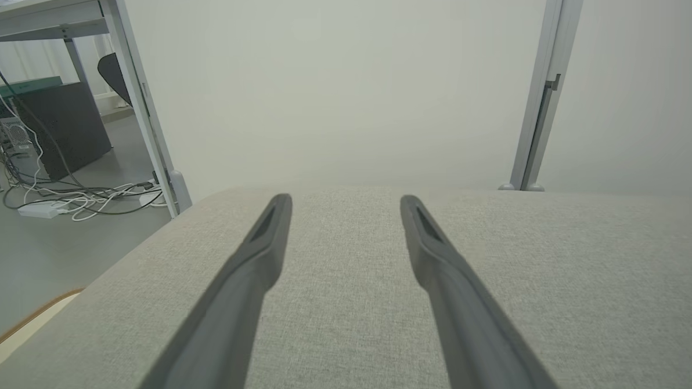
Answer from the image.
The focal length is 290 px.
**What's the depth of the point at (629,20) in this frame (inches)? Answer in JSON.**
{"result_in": 20.2}

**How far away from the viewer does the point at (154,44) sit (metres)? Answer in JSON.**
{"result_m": 0.752}

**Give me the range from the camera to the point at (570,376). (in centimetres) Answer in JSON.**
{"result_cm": 18.6}

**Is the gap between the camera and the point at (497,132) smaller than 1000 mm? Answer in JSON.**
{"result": true}

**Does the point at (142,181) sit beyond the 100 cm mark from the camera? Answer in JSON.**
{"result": true}

